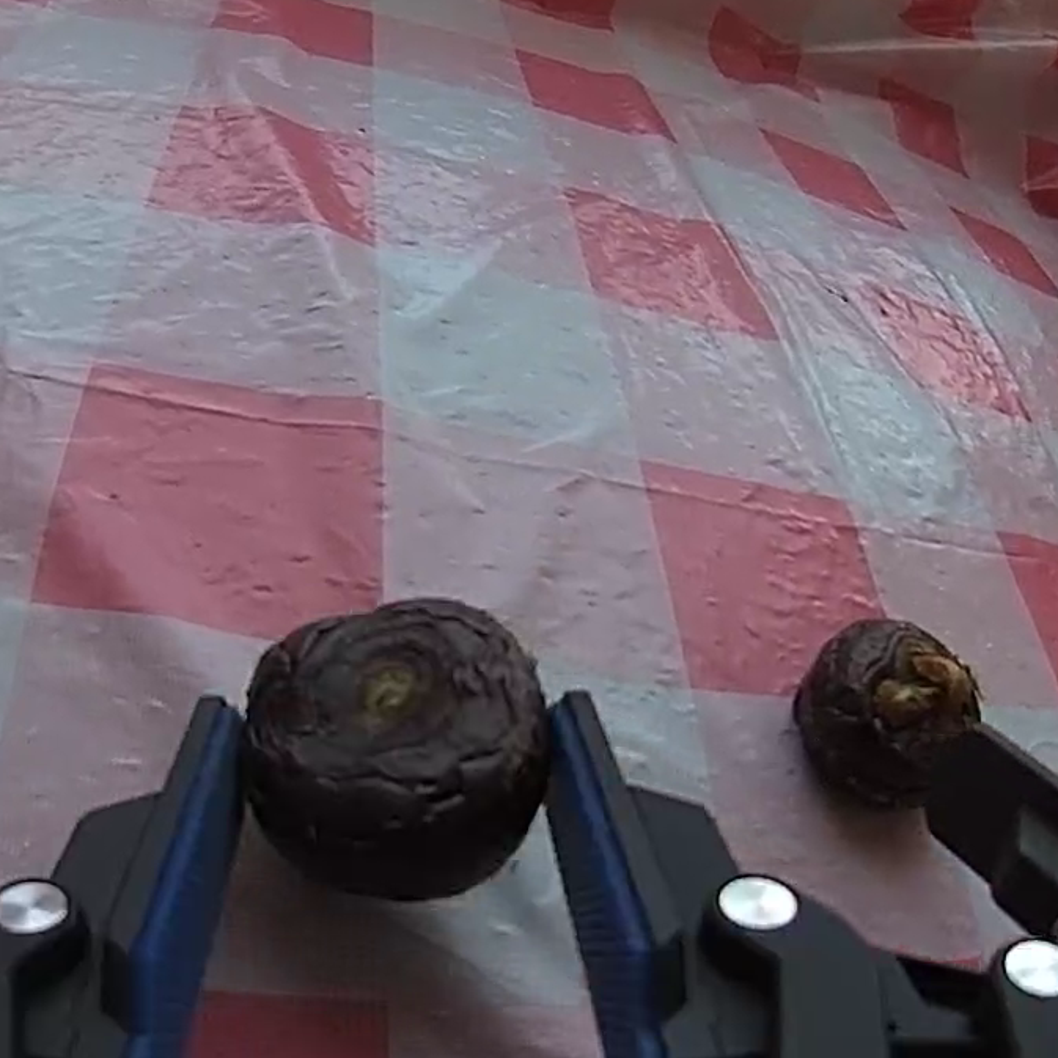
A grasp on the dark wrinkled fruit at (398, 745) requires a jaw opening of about 1.4 inches.
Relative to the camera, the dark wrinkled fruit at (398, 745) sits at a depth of 4.3 inches.
